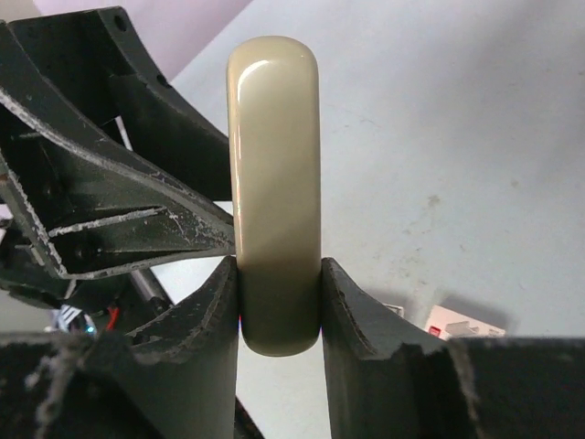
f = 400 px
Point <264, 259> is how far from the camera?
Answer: 12.5 cm
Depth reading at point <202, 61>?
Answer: 66.4 cm
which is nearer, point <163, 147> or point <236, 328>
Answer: point <236, 328>
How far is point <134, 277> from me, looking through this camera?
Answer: 48.8 cm
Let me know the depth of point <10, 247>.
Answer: 37.3 cm
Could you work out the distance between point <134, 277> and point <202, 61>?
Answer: 38.6 cm
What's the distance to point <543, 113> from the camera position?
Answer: 38.0 cm
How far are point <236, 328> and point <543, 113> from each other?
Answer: 38.8 cm
